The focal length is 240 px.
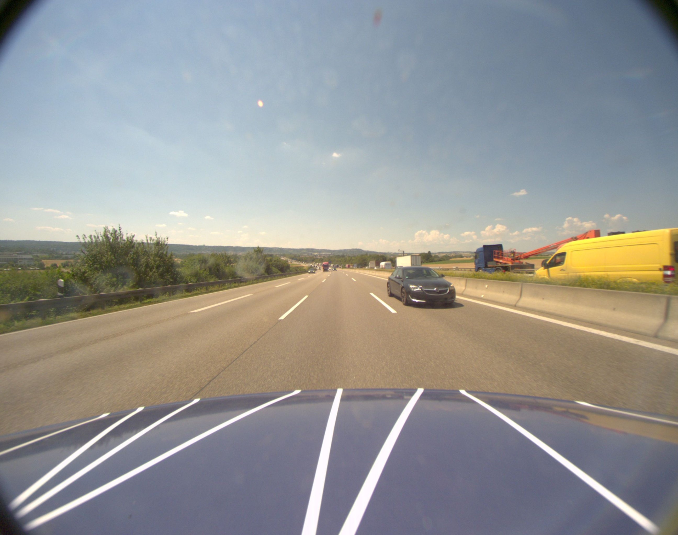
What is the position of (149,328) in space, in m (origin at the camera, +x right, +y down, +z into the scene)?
(-5.88, 1.79, 7.32)

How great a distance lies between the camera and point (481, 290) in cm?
1020

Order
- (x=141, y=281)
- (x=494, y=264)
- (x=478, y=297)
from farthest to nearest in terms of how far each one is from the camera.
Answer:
(x=494, y=264) → (x=141, y=281) → (x=478, y=297)

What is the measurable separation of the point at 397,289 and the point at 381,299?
36.3 inches

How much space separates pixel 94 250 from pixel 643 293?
24.4 meters

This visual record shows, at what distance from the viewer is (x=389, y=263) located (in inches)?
2158

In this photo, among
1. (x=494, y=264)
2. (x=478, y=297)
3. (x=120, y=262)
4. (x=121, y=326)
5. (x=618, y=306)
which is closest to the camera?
(x=618, y=306)

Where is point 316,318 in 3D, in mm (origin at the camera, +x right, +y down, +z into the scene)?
(-792, 1588, 7909)

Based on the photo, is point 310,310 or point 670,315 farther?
point 310,310

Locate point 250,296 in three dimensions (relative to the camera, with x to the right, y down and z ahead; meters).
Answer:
(-5.62, 1.64, 14.93)

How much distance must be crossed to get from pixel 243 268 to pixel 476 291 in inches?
1252

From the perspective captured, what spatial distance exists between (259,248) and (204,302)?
3528 cm

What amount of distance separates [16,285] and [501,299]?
19618 mm

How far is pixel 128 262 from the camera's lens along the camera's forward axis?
51.8ft

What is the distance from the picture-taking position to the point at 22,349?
219 inches

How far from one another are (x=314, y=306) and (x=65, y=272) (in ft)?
44.7

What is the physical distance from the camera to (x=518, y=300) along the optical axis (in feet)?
26.5

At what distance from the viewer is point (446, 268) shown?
189 feet

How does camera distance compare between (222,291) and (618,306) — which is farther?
(222,291)

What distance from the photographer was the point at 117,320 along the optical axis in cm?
871

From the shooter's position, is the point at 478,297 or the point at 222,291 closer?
the point at 478,297

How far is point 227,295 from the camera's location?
15.9 meters

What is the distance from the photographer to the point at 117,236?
15908mm
